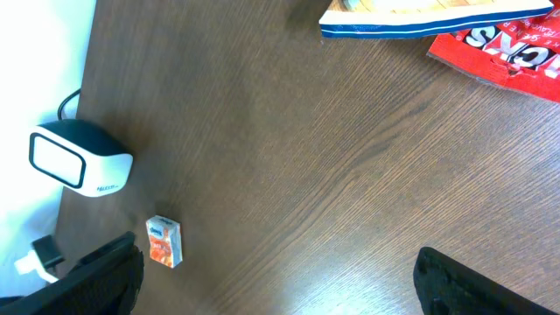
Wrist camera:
What's the remaining forward stroke to the orange packet at [164, 228]? Tell me briefly. Estimated 0.29 meters.
